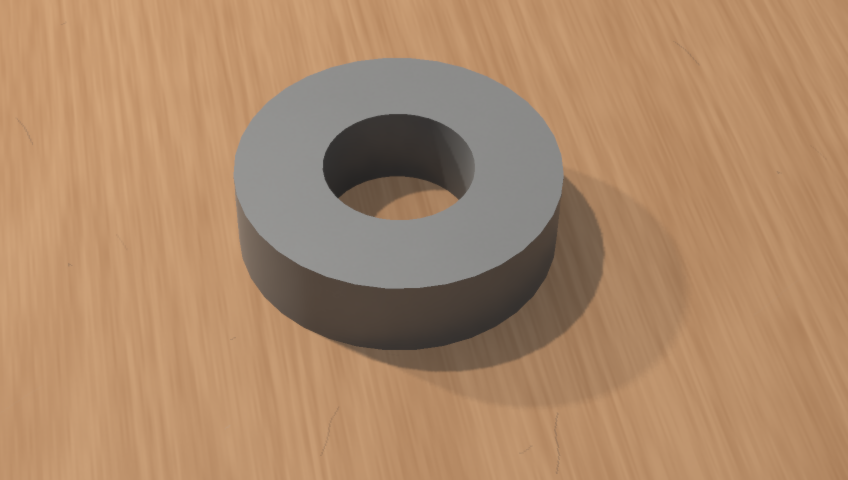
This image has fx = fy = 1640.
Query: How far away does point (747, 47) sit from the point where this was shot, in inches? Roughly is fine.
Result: 16 inches
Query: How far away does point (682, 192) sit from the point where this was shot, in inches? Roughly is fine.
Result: 14 inches
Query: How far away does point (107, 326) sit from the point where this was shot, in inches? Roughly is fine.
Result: 13 inches
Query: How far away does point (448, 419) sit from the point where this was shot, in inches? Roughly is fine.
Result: 13 inches
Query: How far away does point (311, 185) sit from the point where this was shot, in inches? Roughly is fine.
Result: 13 inches
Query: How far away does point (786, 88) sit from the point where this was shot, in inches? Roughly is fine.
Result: 15 inches
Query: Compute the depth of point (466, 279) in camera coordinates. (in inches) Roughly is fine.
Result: 13 inches
